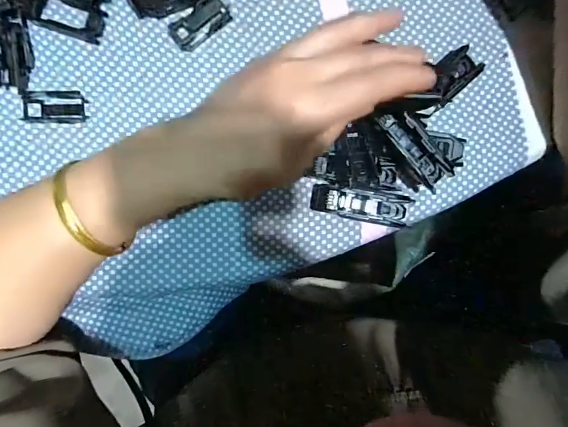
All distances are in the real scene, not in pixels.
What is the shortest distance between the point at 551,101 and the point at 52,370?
37.1cm

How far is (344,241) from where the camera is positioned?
27.9 centimetres

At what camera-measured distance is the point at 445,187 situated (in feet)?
0.92

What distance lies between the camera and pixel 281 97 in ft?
0.61

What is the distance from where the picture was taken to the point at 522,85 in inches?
11.18

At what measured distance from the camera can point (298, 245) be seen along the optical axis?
0.28 meters

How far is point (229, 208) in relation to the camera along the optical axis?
27.3 centimetres

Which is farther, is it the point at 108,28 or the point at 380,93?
the point at 108,28

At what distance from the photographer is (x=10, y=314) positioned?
21.6cm

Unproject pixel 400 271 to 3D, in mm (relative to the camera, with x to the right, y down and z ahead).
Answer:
(143, 71, 487)

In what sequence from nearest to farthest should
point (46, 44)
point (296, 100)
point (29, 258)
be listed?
1. point (296, 100)
2. point (29, 258)
3. point (46, 44)

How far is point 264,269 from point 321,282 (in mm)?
222

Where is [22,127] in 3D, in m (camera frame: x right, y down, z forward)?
(-0.170, -0.055, 0.265)

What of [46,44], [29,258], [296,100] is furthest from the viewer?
[46,44]

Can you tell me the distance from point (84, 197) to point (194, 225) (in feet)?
0.26

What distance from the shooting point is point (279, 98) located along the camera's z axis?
18.8 centimetres

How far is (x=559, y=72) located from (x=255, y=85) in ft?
0.68

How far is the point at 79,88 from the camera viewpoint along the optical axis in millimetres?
267

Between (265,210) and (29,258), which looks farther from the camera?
(265,210)

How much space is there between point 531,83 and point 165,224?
27.4cm

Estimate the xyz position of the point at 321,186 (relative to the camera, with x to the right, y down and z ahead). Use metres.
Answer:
(0.026, -0.018, 0.276)

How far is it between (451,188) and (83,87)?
0.849 feet

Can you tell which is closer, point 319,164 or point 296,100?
point 296,100
